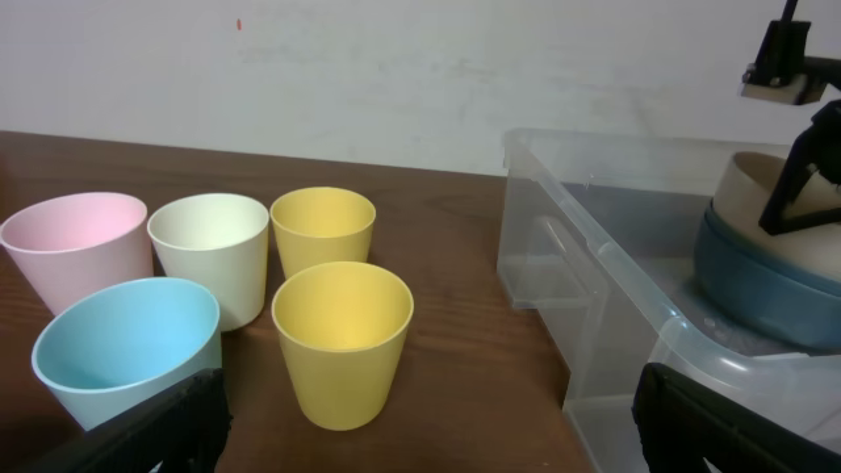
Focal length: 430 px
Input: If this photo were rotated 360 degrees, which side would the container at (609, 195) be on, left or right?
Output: right
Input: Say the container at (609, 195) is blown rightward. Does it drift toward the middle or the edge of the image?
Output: the edge
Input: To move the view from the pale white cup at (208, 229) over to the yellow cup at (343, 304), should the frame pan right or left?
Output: right
